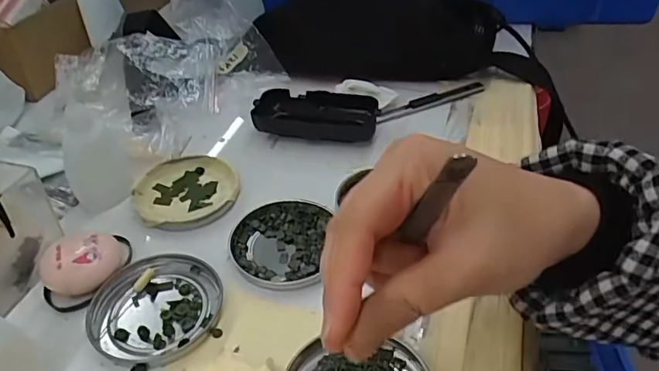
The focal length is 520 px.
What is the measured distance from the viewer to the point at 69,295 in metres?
0.328

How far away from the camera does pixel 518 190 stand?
221 millimetres

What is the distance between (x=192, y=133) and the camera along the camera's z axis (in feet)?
1.549

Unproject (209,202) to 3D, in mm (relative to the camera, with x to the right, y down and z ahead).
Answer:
(-94, 13, 402)

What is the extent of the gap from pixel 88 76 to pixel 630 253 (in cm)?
50.9

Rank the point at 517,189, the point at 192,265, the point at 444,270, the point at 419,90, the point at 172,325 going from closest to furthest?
1. the point at 444,270
2. the point at 517,189
3. the point at 172,325
4. the point at 192,265
5. the point at 419,90

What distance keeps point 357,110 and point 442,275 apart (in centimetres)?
29.6

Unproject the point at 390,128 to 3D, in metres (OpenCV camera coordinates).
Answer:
(0.057, -0.053, 0.484)

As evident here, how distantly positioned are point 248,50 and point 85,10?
0.185m

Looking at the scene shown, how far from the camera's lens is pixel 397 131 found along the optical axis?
0.487 meters

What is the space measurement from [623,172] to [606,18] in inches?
20.37

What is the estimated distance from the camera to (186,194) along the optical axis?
1.345 feet

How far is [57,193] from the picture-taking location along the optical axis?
40.5cm

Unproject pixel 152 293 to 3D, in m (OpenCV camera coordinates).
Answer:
(-0.115, 0.070, 0.335)

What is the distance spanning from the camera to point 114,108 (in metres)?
0.502

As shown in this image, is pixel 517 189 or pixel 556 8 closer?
pixel 517 189

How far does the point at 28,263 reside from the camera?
33.5 centimetres

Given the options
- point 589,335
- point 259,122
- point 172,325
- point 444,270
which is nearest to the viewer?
point 444,270

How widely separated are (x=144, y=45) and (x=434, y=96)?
298mm

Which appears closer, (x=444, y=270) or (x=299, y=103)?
(x=444, y=270)

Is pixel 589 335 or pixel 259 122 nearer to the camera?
pixel 589 335

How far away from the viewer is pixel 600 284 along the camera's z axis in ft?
0.759

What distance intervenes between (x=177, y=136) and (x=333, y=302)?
31.4 cm
